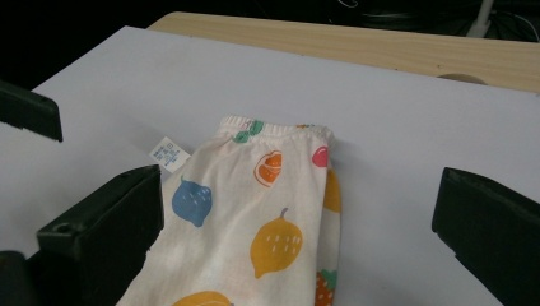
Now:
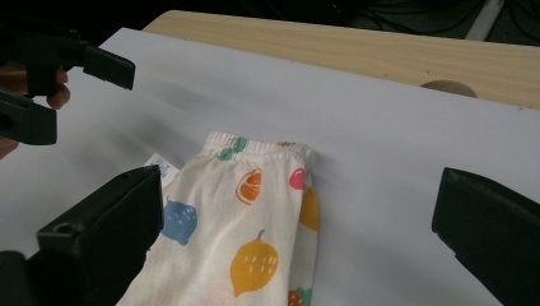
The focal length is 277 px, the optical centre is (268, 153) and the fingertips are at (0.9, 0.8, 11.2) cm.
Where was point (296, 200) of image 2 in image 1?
[321, 177]
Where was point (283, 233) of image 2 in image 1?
[308, 211]
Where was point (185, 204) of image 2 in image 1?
[200, 185]
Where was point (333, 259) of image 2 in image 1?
[357, 240]
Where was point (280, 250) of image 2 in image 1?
[305, 228]
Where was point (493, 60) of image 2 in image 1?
[502, 55]
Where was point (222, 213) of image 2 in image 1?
[239, 195]
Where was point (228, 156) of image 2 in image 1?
[244, 138]
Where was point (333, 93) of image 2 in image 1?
[346, 83]
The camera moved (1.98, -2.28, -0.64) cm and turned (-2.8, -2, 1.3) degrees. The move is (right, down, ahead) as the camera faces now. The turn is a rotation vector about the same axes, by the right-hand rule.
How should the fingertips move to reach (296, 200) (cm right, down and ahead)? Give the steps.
Match in image 1: (321, 177)
Lens distortion: small
Without the rotation = (321, 177) rotated by (2.8, 2, -1.3) degrees = (331, 162)
Disparity in y = 162 - 200 = -38 px
Pixels from centre = 162 - 153 = 9 px
Depth = (focal length · move down - pixels from centre · move ahead) / disparity = (277 · (-2.28) - 9 · (-0.64)) / (-38) = (-631.56 - (-5.76)) / (-38) = -625.8 / (-38) = 16.5 cm
Right of the camera = (x - centre x) · depth / focal length = (296 - 268) · 16.5 / 277 = 1.7 cm
Down from the camera = (y - centre y) · depth / focal length = (200 - 153) · 16.5 / 277 = 2.8 cm
From the fingertips = (right, down, depth) - fingertips = (1.7, 2.8, 16.5) - (0.9, 0.8, 11.2) = (0.8, 2.0, 5.3) cm
Would closing now pinch that exact spot? no
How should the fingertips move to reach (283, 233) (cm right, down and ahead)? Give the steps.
Match in image 1: (308, 211)
Lens distortion: small
Without the rotation = (308, 211) rotated by (2.8, 2, -1.3) degrees = (319, 196)
Disparity in y = 196 - 233 = -37 px
Pixels from centre = 196 - 153 = 43 px
Depth = (focal length · move down - pixels from centre · move ahead) / disparity = (277 · (-2.28) - 43 · (-0.64)) / (-37) = (-631.56 - (-27.52)) / (-37) = -604.04 / (-37) = 16.3 cm
Right of the camera = (x - centre x) · depth / focal length = (283 - 268) · 16.3 / 277 = 0.9 cm
Down from the camera = (y - centre y) · depth / focal length = (233 - 153) · 16.3 / 277 = 4.7 cm
From the fingertips = (right, down, depth) - fingertips = (0.9, 4.7, 16.3) - (0.9, 0.8, 11.2) = (0.0, 3.9, 5.1) cm
Would closing now pinch that exact spot? no
